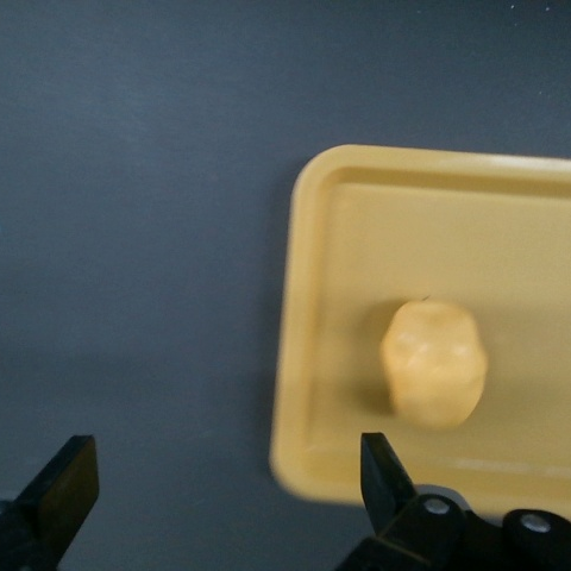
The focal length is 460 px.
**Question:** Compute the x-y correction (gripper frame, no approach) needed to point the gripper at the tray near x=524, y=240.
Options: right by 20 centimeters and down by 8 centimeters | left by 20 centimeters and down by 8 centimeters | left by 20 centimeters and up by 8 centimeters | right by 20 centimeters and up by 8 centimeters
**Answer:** right by 20 centimeters and up by 8 centimeters

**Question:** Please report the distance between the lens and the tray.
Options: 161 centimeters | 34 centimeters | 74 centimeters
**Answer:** 34 centimeters

